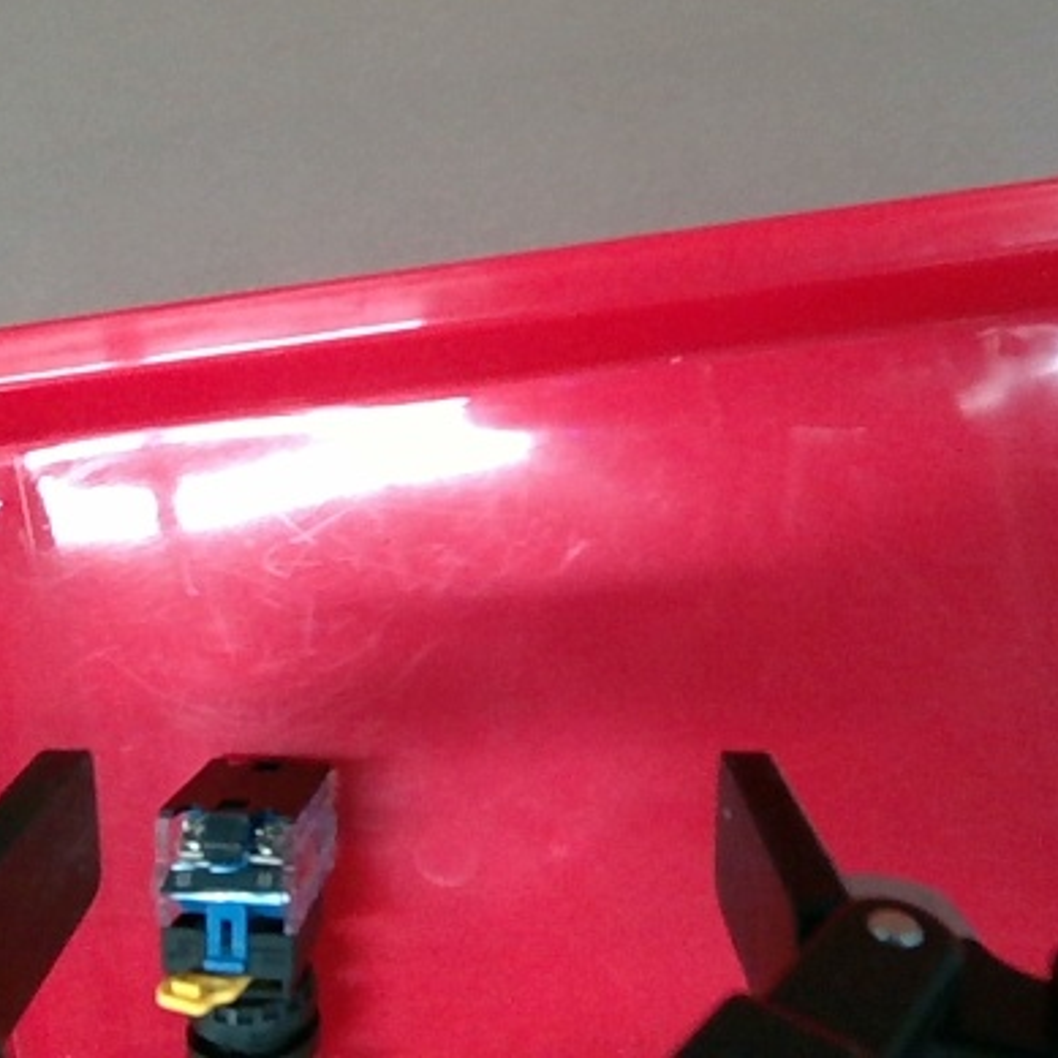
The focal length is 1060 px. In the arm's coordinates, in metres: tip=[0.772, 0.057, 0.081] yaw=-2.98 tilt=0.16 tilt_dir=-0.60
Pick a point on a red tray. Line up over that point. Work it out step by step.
Red tray: at (928, 501)
Spot straight below the gripper: (472, 692)
Offset right in the image ≈ 0.103 m
Offset up in the image ≈ 0.042 m
Image right, in the arm's axes = (cos(yaw), sin(yaw)) = (cos(-2.98), sin(-2.98)) = (-0.987, -0.161)
Image up, in the arm's axes = (-sin(yaw), cos(yaw)) = (0.161, -0.987)
Move = offset right × image right + offset up × image up = 0.103 × (-0.987, -0.161) + 0.042 × (0.161, -0.987) = (-0.095, -0.058) m
New position = tip + move = (0.772, 0.057) + (-0.095, -0.058) = (0.677, -0.001) m
Length of the move = √((-0.095)² + (-0.058)²) = 0.111 m
Lined up before the move (within 0.02 m)? 0.111 ≥ 0.02, so no
